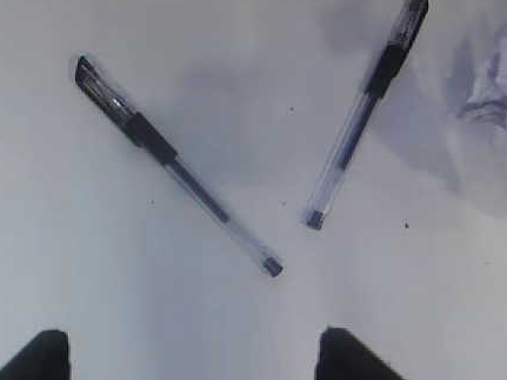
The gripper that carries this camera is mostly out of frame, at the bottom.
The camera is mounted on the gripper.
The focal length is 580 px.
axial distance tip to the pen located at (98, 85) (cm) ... 19.9
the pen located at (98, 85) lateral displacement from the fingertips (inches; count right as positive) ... -1.9
